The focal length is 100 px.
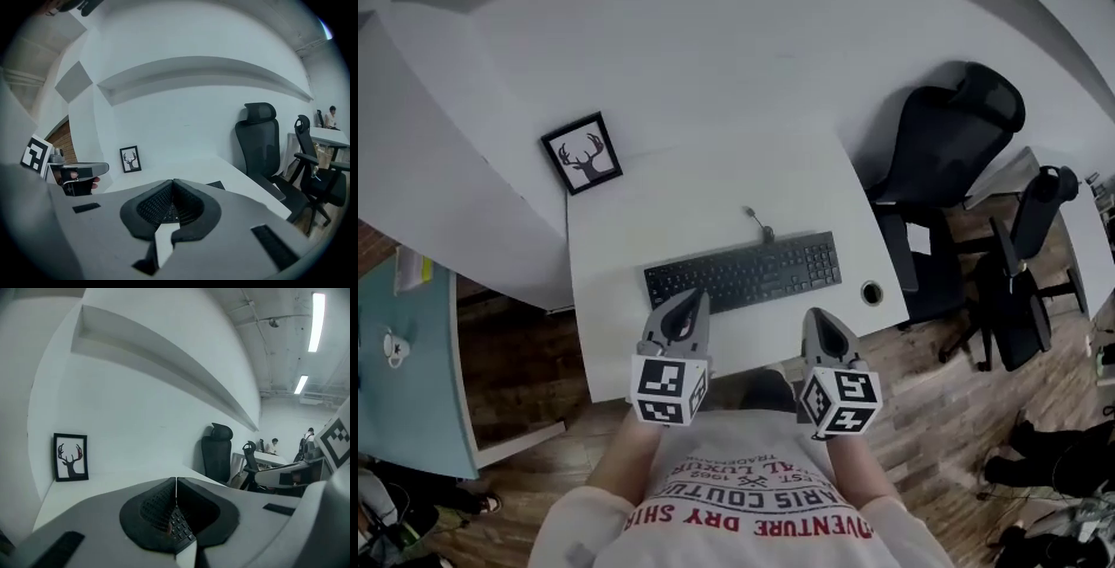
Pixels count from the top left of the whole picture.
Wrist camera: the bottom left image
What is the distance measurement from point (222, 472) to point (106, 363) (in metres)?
1.245

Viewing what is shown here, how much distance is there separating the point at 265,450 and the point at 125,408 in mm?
4795

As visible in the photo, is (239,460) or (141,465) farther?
(239,460)

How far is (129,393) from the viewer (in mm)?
462

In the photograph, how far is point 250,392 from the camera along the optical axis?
1.650 m

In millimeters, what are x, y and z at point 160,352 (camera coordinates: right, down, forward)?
(-85, -439, 483)

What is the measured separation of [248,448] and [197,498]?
4.828 feet

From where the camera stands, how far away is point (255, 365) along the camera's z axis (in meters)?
1.986

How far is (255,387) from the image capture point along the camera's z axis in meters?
2.221

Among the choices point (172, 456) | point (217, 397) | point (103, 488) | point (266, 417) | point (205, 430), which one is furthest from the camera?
point (266, 417)

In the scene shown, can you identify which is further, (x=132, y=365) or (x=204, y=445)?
(x=204, y=445)

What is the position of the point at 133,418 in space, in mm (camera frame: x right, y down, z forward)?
(-219, -50, 489)

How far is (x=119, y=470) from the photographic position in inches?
18.02

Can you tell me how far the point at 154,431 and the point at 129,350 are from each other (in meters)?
0.484

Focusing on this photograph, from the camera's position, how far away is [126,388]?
17.61 inches

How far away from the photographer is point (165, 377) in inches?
23.07

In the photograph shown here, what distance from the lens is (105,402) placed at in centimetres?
39.4

